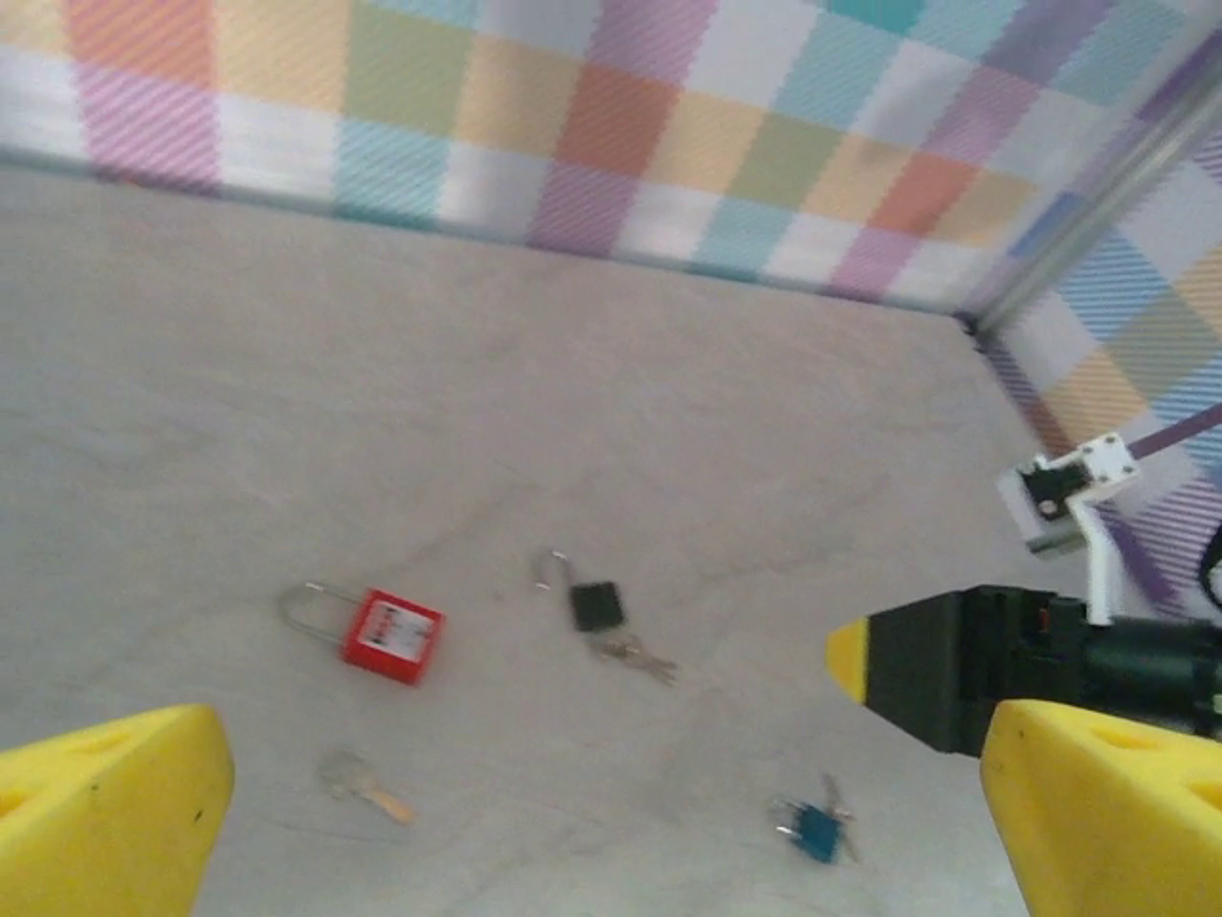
Tell me if the red padlock is wider than 20 mm. yep
What is the maximum extent of the red padlock? Tell me briefly. About 91 mm.
What is the Euclidean distance between the key at pixel (363, 786) and the red padlock at pixel (392, 635)? Tell me briefly. About 76 mm apart.
